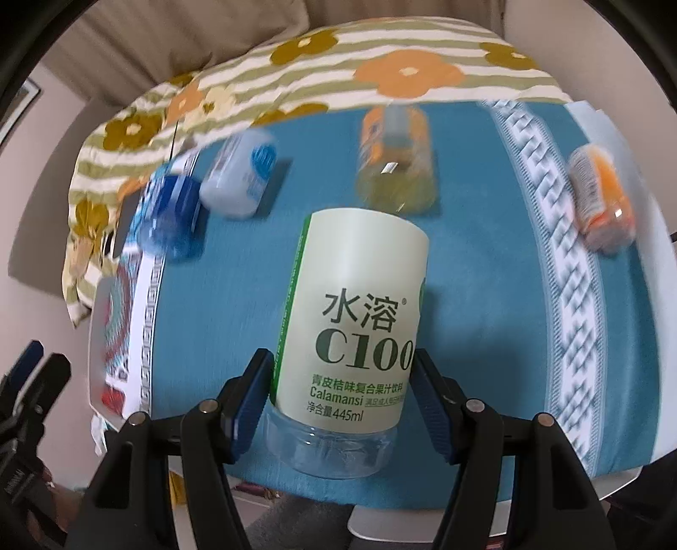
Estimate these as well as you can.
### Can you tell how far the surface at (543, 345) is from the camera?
Around 5.9 in.

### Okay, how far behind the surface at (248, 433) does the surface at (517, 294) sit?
Around 3.6 in.

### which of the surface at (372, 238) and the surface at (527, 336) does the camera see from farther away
The surface at (527, 336).

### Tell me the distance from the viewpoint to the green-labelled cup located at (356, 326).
Around 3.5 in.

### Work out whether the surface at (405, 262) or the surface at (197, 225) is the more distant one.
The surface at (197, 225).

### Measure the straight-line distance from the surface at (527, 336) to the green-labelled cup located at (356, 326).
Around 6.0 in.

